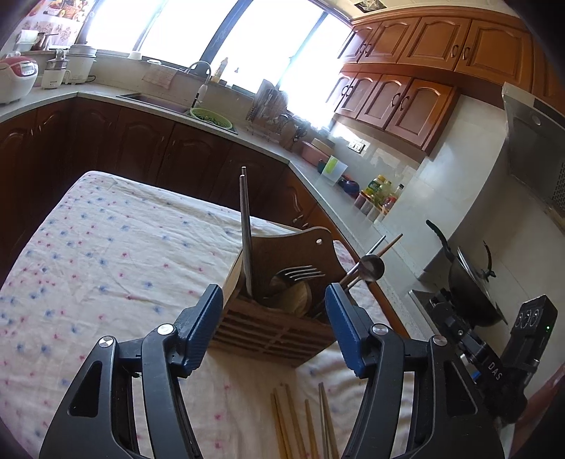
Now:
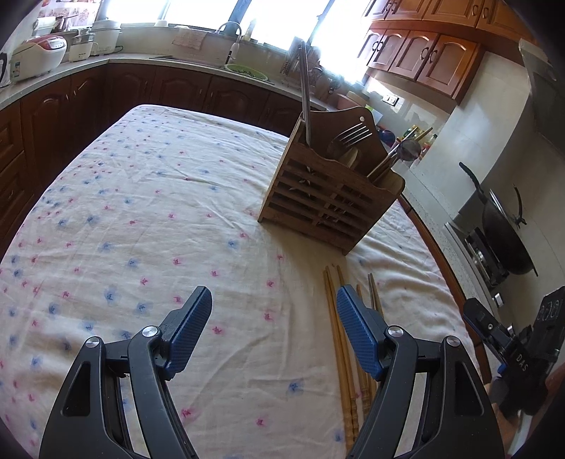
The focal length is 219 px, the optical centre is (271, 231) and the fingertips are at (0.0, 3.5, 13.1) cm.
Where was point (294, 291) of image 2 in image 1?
[241, 420]
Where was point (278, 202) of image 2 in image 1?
[222, 337]
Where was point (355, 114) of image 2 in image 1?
[310, 237]
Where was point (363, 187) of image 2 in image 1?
[312, 327]
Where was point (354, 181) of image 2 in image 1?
[301, 325]
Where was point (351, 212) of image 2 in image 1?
[299, 344]
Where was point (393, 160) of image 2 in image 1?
[350, 281]
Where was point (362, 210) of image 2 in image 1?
[310, 342]
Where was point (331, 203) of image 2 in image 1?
[277, 340]
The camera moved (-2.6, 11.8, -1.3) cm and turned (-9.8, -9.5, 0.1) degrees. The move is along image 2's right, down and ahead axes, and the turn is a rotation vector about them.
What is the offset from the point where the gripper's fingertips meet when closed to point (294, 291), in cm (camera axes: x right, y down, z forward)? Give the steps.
Same point in image 1: (241, 420)
Lens distortion: too large to triangulate
Depth ≈ 22.9 cm
Right of the camera ≈ 2.4 cm
Down from the camera ≈ 6.5 cm
Offset = (right, down, depth) − fingertips = (2.4, 6.5, 22.9) − (0.0, 3.5, 13.1) = (2.4, 3.0, 9.8) cm
Would closing now pinch that exact spot? no
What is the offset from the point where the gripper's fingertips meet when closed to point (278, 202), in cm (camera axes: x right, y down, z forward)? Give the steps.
Same point in image 1: (222, 337)
Lens distortion: too large to triangulate
Depth ≈ 26.4 cm
Right of the camera = (x − centre x) × depth / focal length = (278 − 271) × 26.4 / 219 = 0.8 cm
Down from the camera = (y − centre y) × depth / focal length = (202 − 231) × 26.4 / 219 = -3.5 cm
Offset = (right, down, depth) − fingertips = (0.8, -3.5, 26.4) − (0.0, 3.5, 13.1) = (0.8, -7.0, 13.3) cm
Would closing now pinch that exact spot? no
